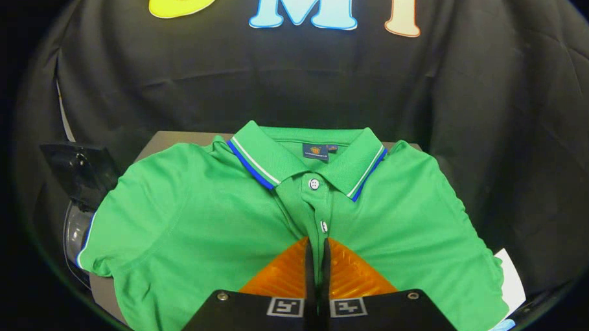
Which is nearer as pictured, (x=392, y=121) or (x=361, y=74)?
(x=361, y=74)

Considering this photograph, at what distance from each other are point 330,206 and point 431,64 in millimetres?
840

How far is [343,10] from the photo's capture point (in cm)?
49.7

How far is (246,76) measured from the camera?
2.079 ft

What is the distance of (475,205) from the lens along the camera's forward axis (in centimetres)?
63.3

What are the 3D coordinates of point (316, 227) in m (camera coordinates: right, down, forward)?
(0.016, 0.056, 0.160)

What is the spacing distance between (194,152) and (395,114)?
2.605 ft

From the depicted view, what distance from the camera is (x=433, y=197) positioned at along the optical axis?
0.184 meters

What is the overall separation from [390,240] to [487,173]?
0.770 meters

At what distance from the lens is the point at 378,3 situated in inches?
18.53

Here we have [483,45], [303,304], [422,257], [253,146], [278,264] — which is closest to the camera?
[303,304]

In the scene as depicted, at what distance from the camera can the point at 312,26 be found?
0.537m

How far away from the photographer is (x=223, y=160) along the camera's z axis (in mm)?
223

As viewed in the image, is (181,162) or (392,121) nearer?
(181,162)

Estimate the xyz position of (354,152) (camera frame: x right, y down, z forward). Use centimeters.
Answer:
(6.1, -1.5, 20.9)

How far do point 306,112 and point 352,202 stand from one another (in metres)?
0.614

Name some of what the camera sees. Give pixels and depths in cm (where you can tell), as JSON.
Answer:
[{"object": "dark raised panel", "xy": [81, 169]}, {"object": "grey desk", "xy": [162, 140]}, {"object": "green polo shirt", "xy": [195, 230], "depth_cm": 16.4}]

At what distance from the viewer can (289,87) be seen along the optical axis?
0.674 meters
